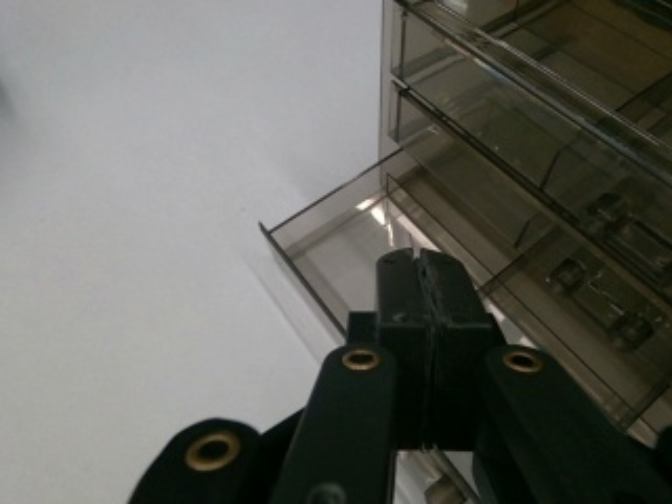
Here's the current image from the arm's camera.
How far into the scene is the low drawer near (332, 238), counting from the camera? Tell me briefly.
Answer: The range from the camera to the low drawer near (332, 238) is 225 mm.
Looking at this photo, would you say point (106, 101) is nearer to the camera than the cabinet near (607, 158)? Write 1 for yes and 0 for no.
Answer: 0
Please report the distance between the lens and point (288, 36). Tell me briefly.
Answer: From the viewpoint of this photo, point (288, 36) is 316 mm away.
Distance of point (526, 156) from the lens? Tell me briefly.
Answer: Relative to the camera, point (526, 156) sits at a depth of 145 mm.
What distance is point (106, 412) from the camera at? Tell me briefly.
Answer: Along the camera's viewing axis, point (106, 412) is 192 mm out.
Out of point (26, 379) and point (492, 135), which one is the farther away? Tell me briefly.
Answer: Between point (26, 379) and point (492, 135), the more distant from the lens is point (26, 379).
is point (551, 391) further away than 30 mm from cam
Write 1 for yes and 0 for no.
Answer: 1
